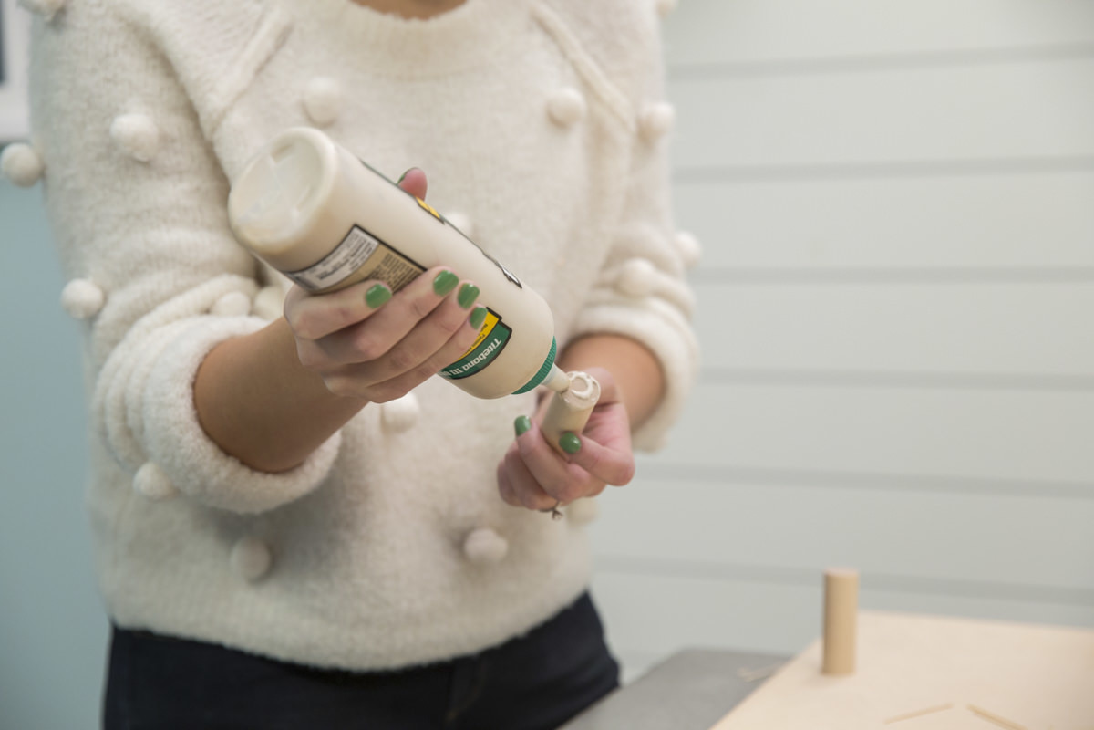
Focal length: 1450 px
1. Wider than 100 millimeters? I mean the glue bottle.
no
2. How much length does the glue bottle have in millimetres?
205 millimeters
